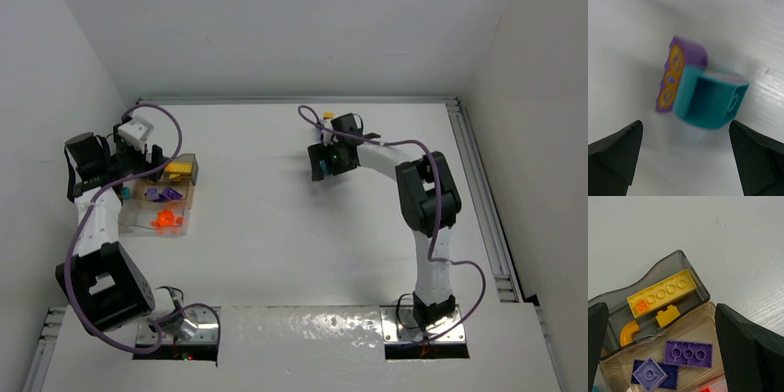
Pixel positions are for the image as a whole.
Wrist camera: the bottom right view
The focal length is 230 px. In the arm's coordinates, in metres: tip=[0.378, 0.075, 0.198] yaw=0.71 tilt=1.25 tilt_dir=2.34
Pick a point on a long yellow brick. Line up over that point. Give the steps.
Long yellow brick: pixel (658, 296)
Spot straight below the gripper: (689, 339)
Error right in the picture ≈ -0.038 m
Error up in the picture ≈ 0.058 m
Picture right, in the arm's axes = (cos(yaw), sin(yaw)) = (cos(0.71), sin(0.71)) = (0.758, 0.652)
Picture up, in the arm's axes = (-sin(yaw), cos(yaw)) = (-0.652, 0.758)
Move = error right × picture right + error up × picture up = -0.038 × (0.758, 0.652) + 0.058 × (-0.652, 0.758) = (-0.067, 0.019) m
Target = tip + move = (0.378, 0.075) + (-0.067, 0.019) = (0.311, 0.094) m
Distance to move = √((-0.067)² + 0.019²) = 0.070 m
Lined up to begin with (within 0.02 m)? 0.070 ≥ 0.02, so no
